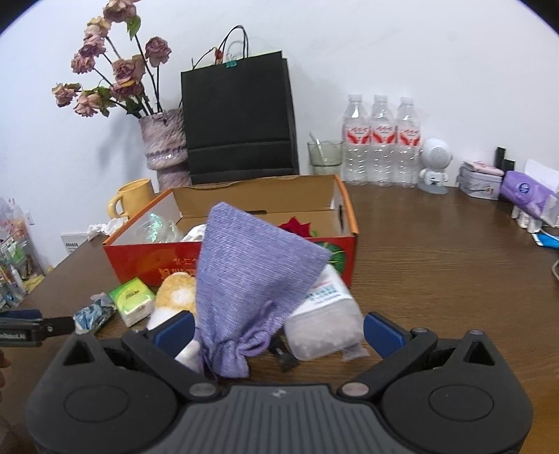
Depth reading at the point at (479, 155)? In centimeters, please.
52.6 cm, roughly.

How far into the scene is the point at (290, 113), counting from the camera? In centimeters, please.
Approximately 51.7 cm.

Find the distance between the point at (453, 291) and the camera. In centimeters, please.
Looks like 26.8 cm.

